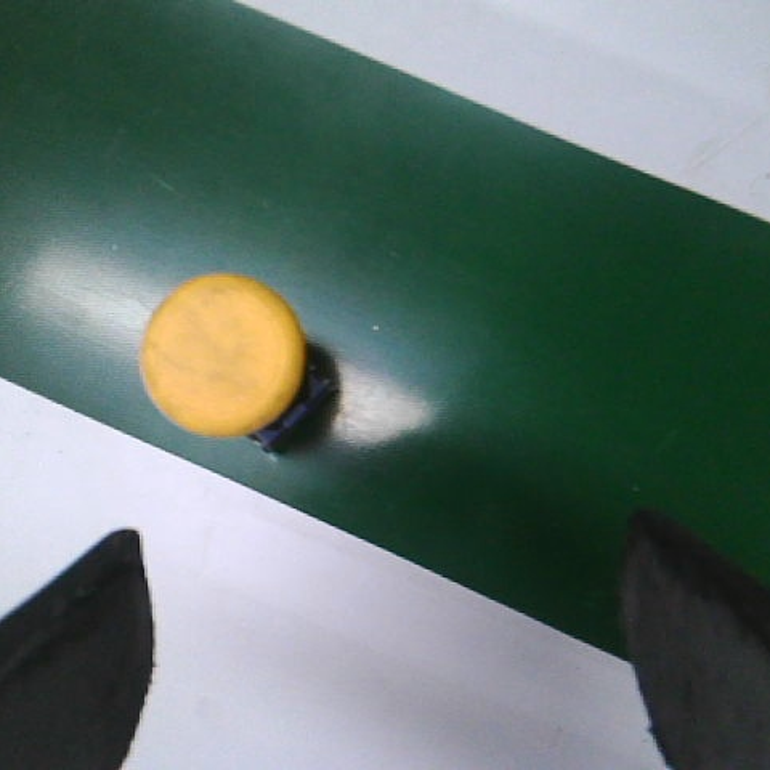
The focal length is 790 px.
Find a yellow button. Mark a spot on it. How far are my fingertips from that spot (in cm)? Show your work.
Where the fingertips would meet: at (398, 583), depth ≈ 11.7 cm
Yellow button: at (225, 340), depth ≈ 17.0 cm
Forward = object depth - fingertip depth = 17.0 - 11.7 = 5.3 cm
Right of the fingertips ≈ -3.6 cm
Down from the fingertips ≈ -3.7 cm
Total distance = √(forward² + right² + down²) = √(5.3² + (-3.6)² + (-3.7)²) = 7.4 cm
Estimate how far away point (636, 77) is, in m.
0.336
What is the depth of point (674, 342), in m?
0.254
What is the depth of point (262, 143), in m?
0.263
